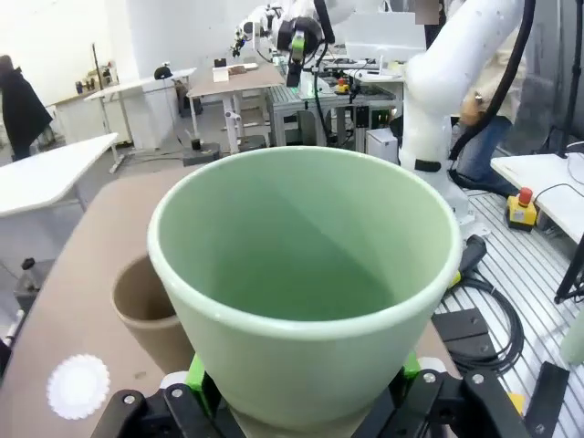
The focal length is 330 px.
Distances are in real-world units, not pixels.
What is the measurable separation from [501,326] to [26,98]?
4249 millimetres

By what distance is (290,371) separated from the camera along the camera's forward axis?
6.3 centimetres

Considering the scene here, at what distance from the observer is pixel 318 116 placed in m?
2.03

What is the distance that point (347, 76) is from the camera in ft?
7.32

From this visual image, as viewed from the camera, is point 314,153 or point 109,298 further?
point 109,298

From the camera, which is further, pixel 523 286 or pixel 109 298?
pixel 523 286

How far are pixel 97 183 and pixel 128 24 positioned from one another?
174.6cm

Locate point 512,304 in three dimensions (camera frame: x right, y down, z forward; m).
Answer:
(0.435, 0.164, 0.531)

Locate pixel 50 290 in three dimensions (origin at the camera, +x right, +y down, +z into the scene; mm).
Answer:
(-411, 120, 452)

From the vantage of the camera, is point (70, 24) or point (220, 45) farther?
point (220, 45)

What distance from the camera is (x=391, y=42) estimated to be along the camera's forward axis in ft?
6.17

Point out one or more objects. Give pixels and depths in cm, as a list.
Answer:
- white wall [173,37]: 424.7 cm

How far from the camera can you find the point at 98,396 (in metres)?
0.30

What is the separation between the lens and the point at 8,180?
3.310 ft

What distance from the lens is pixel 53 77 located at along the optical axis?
3.74 meters

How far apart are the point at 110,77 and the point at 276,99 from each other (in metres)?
2.90

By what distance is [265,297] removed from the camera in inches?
5.38

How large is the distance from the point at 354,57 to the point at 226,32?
10.802 ft
